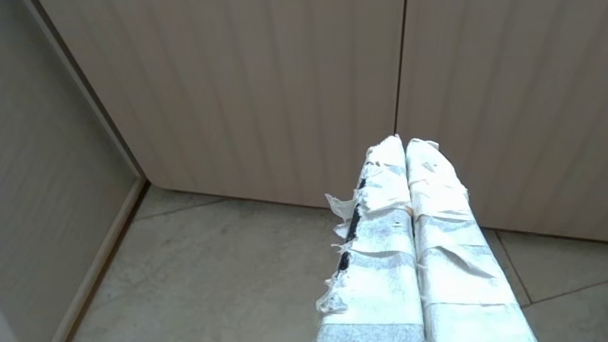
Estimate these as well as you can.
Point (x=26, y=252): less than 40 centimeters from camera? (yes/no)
No
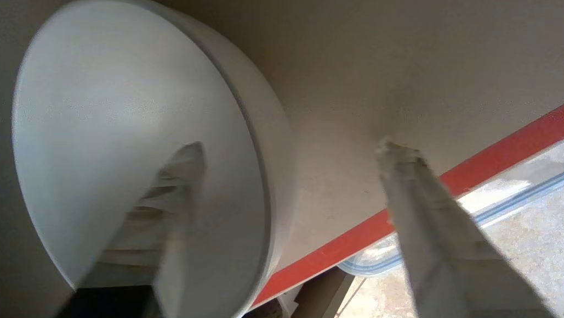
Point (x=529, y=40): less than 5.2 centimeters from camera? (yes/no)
No
